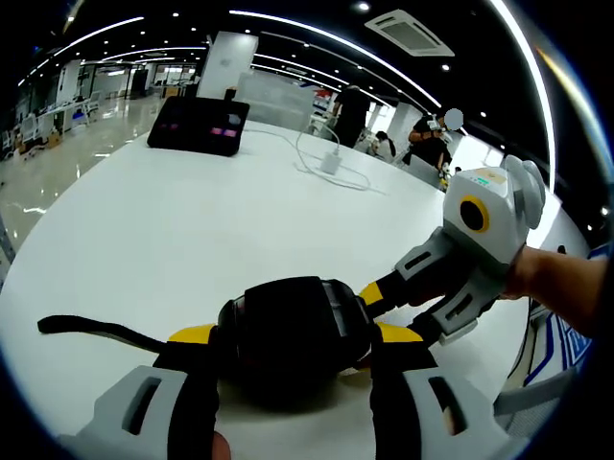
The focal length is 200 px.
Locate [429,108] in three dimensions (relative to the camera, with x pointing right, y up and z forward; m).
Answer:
(3.854, 3.751, 4.370)

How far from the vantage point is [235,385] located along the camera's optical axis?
0.105 m

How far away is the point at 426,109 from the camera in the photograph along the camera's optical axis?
4459mm

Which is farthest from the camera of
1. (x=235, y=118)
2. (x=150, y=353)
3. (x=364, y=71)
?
(x=364, y=71)

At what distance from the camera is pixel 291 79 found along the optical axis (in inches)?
201.60

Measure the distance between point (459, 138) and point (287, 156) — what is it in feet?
22.975

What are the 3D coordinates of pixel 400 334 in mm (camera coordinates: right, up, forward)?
(50, -52, 84)

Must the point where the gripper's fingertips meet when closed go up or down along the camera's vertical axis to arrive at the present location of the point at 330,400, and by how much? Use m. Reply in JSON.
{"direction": "down", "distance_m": 0.070}

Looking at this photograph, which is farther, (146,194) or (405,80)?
(405,80)

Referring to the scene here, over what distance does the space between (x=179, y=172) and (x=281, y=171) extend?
22.1 cm

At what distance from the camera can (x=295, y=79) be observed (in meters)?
5.241

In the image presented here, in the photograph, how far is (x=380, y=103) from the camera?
551.2cm

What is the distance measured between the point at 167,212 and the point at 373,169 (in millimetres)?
842

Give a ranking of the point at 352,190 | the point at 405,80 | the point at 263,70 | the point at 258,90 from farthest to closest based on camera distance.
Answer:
the point at 263,70
the point at 405,80
the point at 258,90
the point at 352,190

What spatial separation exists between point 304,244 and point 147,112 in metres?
5.123

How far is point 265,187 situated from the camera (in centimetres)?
35.0

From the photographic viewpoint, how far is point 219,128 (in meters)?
0.395

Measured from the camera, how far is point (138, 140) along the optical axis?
0.381m

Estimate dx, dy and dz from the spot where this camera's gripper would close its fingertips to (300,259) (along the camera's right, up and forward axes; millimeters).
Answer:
(-5, 28, 118)

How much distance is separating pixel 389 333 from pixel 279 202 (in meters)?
0.267

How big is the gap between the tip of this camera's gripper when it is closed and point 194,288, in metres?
0.108

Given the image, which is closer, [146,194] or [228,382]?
[228,382]

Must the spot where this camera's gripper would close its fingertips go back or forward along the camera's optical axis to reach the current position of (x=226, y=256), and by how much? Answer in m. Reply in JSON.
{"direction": "forward", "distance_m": 0.086}

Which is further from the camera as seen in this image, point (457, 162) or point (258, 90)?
point (457, 162)

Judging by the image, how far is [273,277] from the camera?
20.0cm

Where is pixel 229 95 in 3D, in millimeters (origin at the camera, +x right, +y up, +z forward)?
(-1593, 3054, 3548)

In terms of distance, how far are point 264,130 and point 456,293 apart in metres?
0.852
